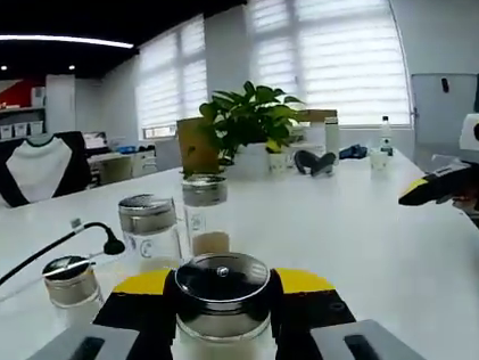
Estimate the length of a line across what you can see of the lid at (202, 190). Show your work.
True size ≈ 5.2 cm
Opposite edges: (182, 190), (226, 190)
Size in the image = 226 - 182 = 44 px
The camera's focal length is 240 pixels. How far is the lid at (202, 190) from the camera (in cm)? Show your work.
Distance = focal length · true size / size in the image = 240 · 5.2 / 44 = 28.4 cm
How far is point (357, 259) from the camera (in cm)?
27.9
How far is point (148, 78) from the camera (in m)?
3.755
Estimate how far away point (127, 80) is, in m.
4.119
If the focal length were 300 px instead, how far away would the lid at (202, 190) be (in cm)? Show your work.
Distance = focal length · true size / size in the image = 300 · 5.2 / 44 = 35.5 cm
